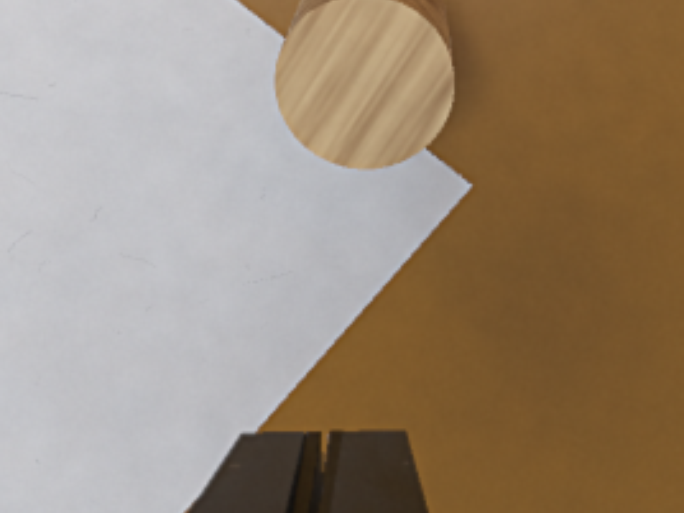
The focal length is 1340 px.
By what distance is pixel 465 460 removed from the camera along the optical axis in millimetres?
391

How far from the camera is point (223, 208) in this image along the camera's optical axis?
0.365 m

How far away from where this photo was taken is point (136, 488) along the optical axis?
15.70 inches

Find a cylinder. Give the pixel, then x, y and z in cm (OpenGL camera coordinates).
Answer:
(366, 62), at (0.5, 4.2, -28.8)

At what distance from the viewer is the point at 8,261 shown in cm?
37.4

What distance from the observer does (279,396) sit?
0.385m

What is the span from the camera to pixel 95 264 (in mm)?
373

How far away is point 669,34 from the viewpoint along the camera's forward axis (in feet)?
1.120
